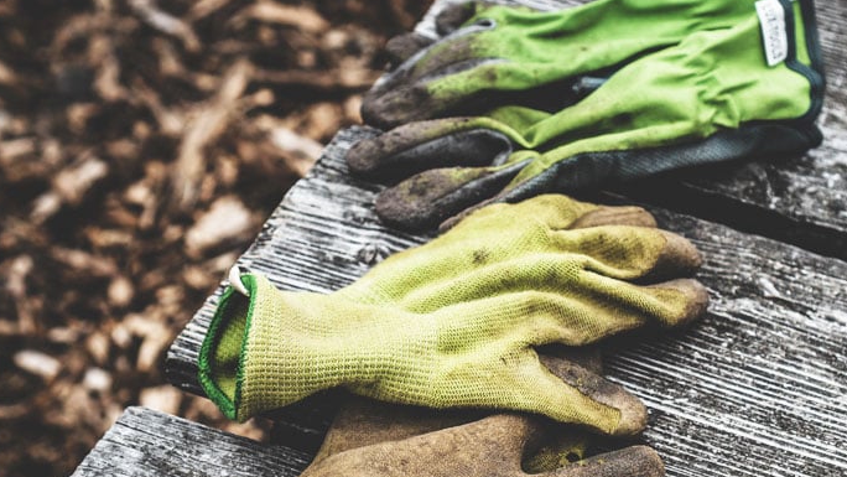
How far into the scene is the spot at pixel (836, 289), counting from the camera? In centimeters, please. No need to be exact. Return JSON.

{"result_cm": 60}

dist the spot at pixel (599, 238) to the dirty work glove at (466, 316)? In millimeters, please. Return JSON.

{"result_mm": 83}

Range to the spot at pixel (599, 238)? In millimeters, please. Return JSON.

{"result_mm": 576}

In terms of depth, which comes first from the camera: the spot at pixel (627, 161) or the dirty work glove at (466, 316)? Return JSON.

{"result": "dirty work glove at (466, 316)"}

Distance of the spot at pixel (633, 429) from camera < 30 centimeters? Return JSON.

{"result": false}

